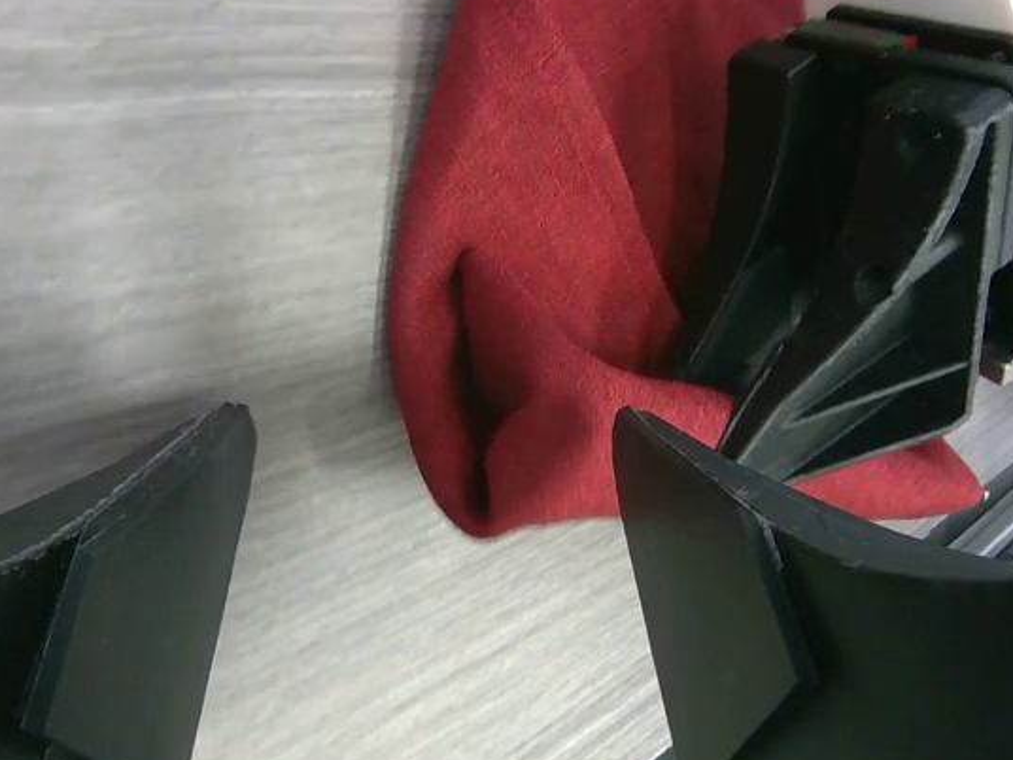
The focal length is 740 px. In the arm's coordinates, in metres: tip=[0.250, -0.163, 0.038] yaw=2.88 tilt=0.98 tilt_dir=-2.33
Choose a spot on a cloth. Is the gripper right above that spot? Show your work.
Cloth: pixel (566, 182)
Spot straight below the gripper: (360, 410)
Error right in the image ≈ 0.057 m
Error up in the image ≈ 0.056 m
Image right, in the arm's axes = (cos(yaw), sin(yaw)) = (cos(2.88), sin(2.88)) = (-0.966, 0.259)
Image up, in the arm's axes = (-sin(yaw), cos(yaw)) = (-0.259, -0.966)
Move = error right × image right + error up × image up = 0.057 × (-0.966, 0.259) + 0.056 × (-0.259, -0.966) = (-0.070, -0.039) m
Goal = tip + move = (0.250, -0.163) + (-0.070, -0.039) = (0.180, -0.202) m
Distance to move = √((-0.070)² + (-0.039)²) = 0.080 m
Lined up (within 0.02 m)? 0.080 ≥ 0.02, so no
